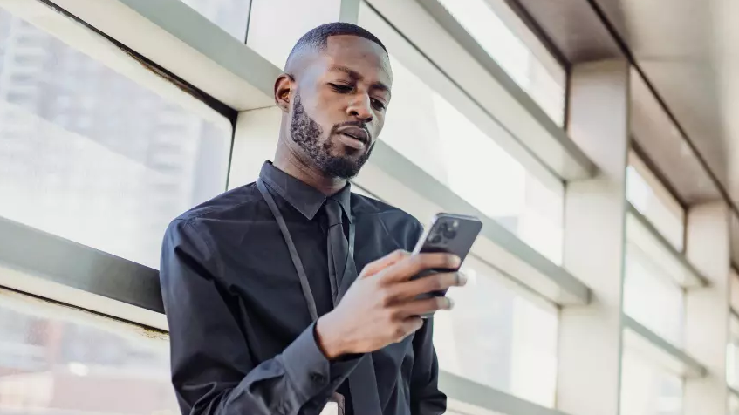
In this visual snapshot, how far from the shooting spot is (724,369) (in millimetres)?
7162

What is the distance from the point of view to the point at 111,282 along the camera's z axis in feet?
6.40

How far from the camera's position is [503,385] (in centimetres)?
445

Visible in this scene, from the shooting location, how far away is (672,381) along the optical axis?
7.00 m

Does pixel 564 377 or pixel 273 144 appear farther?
pixel 564 377

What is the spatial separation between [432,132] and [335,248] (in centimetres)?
216

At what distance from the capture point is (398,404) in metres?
1.84

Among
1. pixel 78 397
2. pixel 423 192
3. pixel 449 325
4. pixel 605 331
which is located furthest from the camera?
pixel 605 331

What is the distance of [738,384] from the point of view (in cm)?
885

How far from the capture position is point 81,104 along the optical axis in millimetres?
2173

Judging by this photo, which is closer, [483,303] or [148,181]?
[148,181]

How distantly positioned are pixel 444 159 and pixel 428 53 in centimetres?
46

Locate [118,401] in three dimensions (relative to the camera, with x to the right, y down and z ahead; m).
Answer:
(-0.56, 0.43, 2.21)

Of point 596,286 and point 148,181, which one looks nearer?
point 148,181

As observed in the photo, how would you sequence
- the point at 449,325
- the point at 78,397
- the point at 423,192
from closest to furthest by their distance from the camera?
the point at 78,397
the point at 423,192
the point at 449,325

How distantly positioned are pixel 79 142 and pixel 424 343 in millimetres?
869

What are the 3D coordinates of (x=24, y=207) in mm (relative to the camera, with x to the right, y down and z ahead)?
(-693, -1, 1995)

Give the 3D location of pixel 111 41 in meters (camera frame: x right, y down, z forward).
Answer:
(-0.57, -0.37, 2.18)

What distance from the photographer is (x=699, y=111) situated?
5.56 m

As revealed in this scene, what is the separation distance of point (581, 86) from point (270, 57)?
2915 mm

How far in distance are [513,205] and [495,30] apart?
0.84m

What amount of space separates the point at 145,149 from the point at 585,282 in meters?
3.13

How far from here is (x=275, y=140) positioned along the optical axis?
8.09ft
